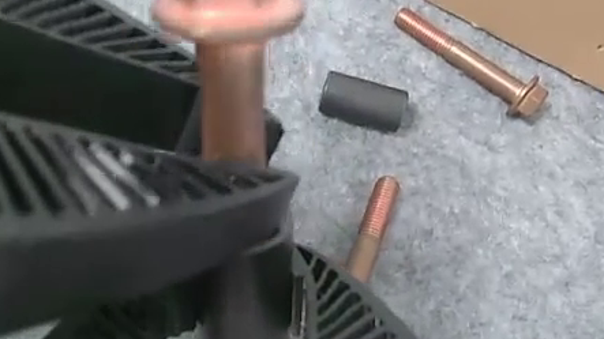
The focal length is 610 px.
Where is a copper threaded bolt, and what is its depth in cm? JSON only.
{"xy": [524, 97], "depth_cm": 26.1}
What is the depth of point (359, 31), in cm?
28.3
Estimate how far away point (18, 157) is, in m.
0.077
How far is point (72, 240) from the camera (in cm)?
6.9
